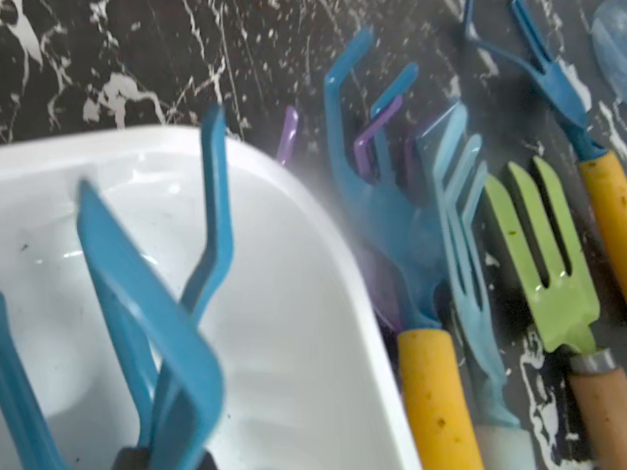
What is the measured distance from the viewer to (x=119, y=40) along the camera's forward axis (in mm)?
155

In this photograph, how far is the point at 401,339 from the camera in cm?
18.5

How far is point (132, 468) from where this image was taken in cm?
8.1

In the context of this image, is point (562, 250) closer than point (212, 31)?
No

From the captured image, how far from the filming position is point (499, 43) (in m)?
0.313

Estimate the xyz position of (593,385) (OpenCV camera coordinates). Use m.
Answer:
(0.128, 0.068, 0.286)

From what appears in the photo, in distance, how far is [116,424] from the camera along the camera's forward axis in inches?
5.39

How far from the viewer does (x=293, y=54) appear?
0.209 metres

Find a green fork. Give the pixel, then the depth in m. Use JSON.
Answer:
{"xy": [543, 249], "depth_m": 0.291}

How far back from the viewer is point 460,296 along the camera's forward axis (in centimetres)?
20.9

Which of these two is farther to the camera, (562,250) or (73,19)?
(562,250)

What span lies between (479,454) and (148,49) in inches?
6.62

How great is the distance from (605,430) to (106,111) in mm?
276

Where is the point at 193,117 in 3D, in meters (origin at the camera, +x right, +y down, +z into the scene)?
(-0.045, -0.042, 0.171)

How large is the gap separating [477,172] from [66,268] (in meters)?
0.203

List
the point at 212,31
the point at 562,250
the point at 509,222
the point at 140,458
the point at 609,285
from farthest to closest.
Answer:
the point at 609,285 → the point at 562,250 → the point at 509,222 → the point at 212,31 → the point at 140,458

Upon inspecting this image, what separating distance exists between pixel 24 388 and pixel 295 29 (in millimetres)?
174

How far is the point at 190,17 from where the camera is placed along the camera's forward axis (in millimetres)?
177
